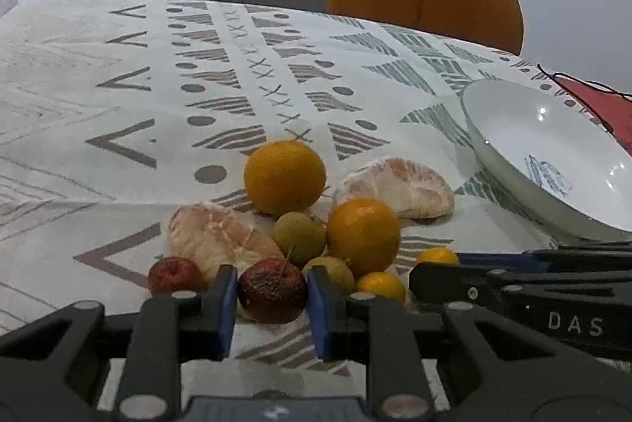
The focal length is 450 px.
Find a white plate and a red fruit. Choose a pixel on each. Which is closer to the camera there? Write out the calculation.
White plate: pixel (561, 166), depth ~ 34.8 cm
Red fruit: pixel (271, 288), depth ~ 13.4 cm
Depths: 13.4 < 34.8
Answer: red fruit
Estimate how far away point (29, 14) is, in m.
0.412
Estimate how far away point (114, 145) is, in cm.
25.4
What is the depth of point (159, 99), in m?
0.305
